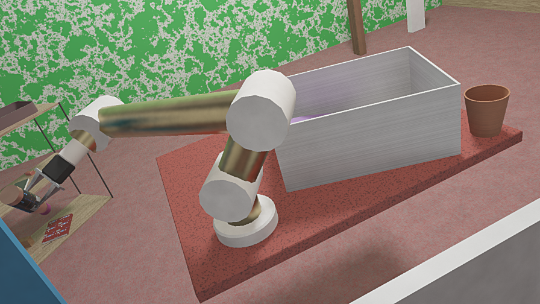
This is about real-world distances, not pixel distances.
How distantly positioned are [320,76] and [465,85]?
68.67 inches

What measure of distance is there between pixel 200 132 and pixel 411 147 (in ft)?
1.508

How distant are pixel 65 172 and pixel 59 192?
1856mm

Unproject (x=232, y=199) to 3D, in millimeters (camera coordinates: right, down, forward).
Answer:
(-70, 89, 719)

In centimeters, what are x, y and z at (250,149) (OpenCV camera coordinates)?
(-3.3, -0.4, 65.2)

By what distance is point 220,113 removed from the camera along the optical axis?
0.677 meters

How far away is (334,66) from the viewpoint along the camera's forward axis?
105.0cm

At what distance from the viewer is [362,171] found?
0.871m

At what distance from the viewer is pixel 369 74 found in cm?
106.5

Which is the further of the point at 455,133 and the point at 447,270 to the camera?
the point at 455,133

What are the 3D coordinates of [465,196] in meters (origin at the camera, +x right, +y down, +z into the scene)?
(0.813, 0.184, 1.588)

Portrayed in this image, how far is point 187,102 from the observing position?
738 mm

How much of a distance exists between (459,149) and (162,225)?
1.508 m

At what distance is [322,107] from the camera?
111.1 centimetres

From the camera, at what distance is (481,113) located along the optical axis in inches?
33.45

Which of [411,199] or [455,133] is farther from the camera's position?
[411,199]

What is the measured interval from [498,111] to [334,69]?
41.5cm

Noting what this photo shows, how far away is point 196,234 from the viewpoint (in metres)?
0.846

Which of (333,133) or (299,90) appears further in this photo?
(299,90)

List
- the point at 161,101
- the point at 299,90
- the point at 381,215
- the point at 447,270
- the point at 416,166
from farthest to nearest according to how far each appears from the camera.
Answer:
1. the point at 381,215
2. the point at 299,90
3. the point at 416,166
4. the point at 161,101
5. the point at 447,270

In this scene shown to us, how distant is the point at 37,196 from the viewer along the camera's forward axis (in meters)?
0.916

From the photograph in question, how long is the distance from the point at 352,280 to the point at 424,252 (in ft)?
0.944

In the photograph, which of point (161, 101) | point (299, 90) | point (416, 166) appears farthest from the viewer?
point (299, 90)
